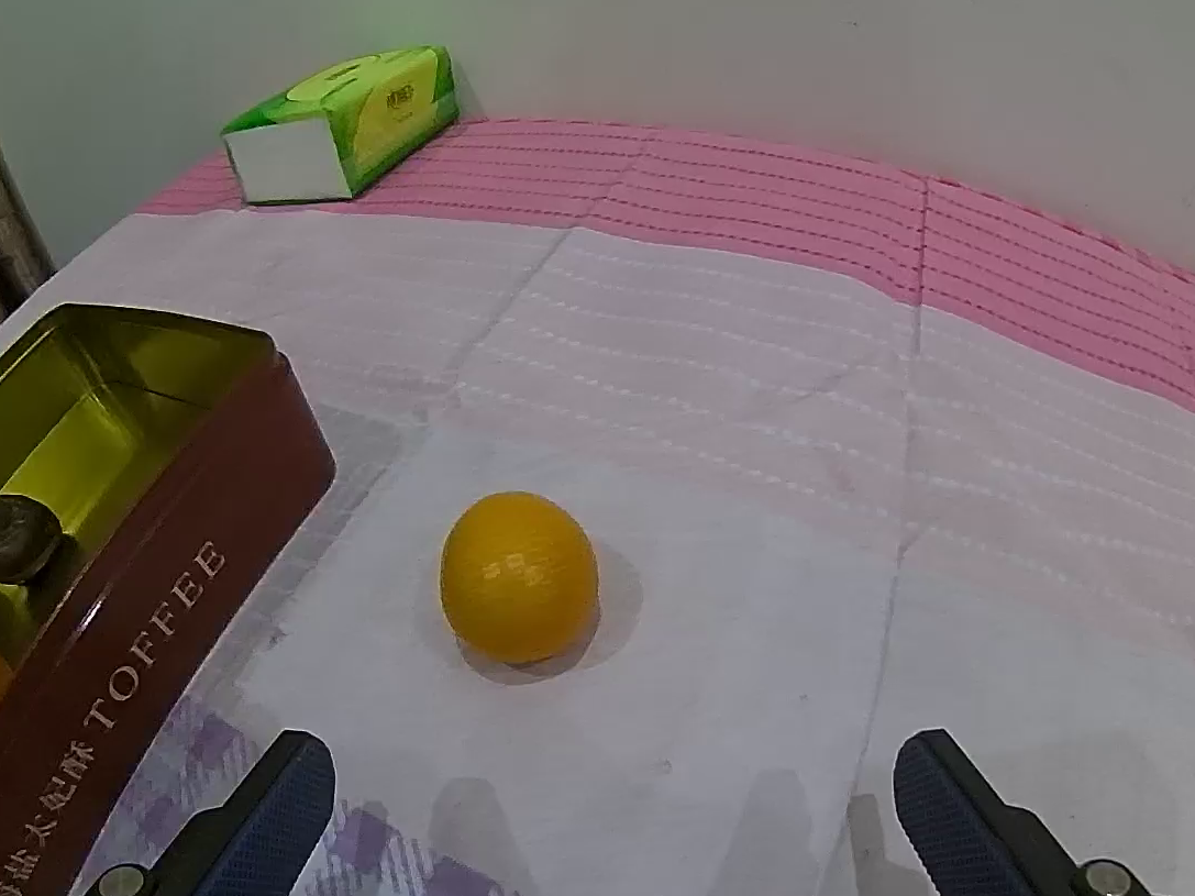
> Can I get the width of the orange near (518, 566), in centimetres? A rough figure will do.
3
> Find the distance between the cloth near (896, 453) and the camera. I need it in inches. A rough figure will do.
8
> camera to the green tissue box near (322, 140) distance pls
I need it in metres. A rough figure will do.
0.30
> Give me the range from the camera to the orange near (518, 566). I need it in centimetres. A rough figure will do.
14
